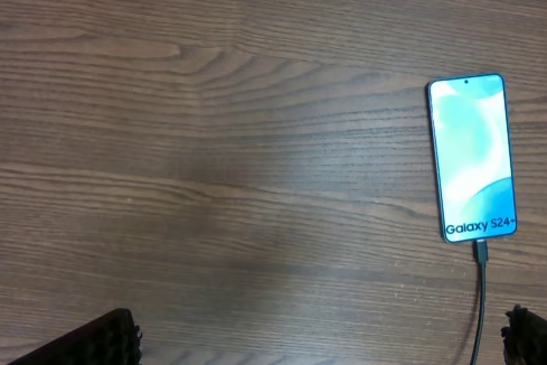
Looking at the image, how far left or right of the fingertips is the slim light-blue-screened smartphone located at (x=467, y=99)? Right by 14.7 cm.
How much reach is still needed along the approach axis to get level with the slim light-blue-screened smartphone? 28.1 cm.
